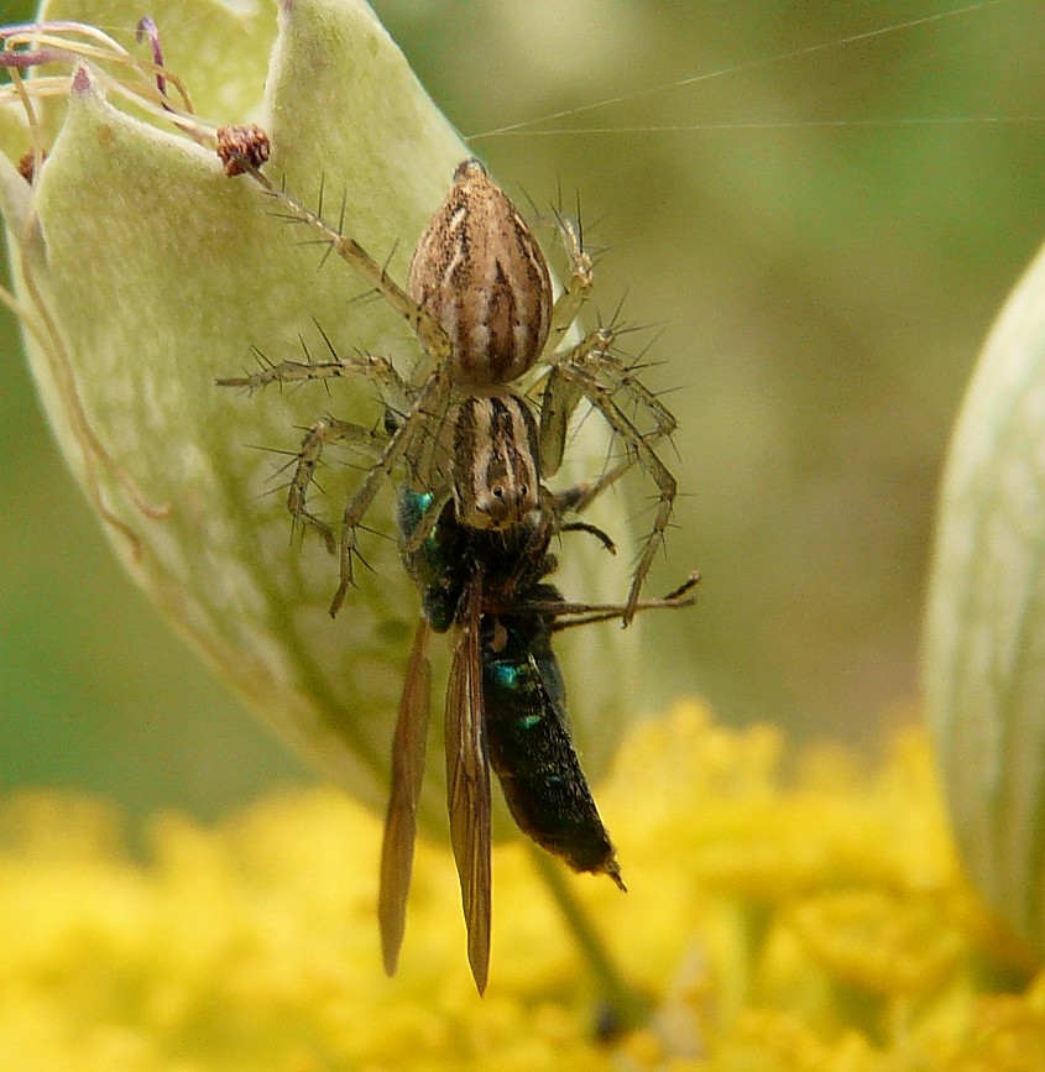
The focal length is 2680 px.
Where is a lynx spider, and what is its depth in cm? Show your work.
Location: (470, 369)
Opposite edges: (251, 127), (648, 569)
Apparent span = √((648 - 251)² + (569 - 127)²) = 594 px
Physical span ≈ 1.1 cm
Distance = focal length × physical span / apparent span = 2680 × 1.1 / 594 = 5.0 cm
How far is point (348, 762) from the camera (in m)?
0.051
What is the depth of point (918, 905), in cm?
6.0
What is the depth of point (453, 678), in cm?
4.8
